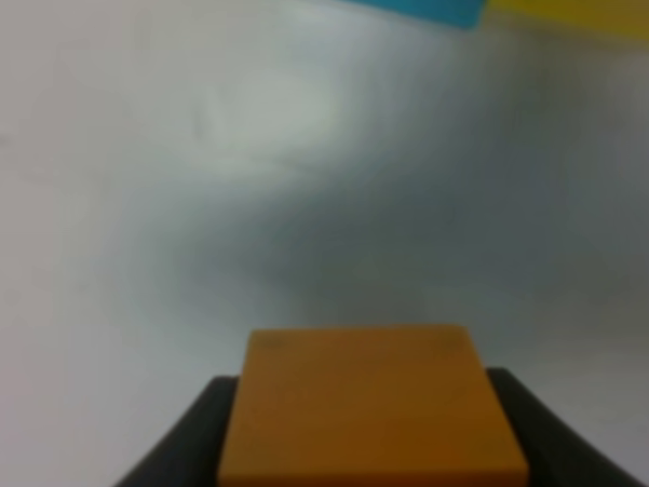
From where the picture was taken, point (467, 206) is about 6.1 inches away.
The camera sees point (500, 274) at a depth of 6.2 inches.
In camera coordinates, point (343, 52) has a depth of 5.9 inches.
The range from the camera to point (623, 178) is 5.9 inches.
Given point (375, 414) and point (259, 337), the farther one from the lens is point (259, 337).
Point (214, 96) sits 6.1 inches from the camera.
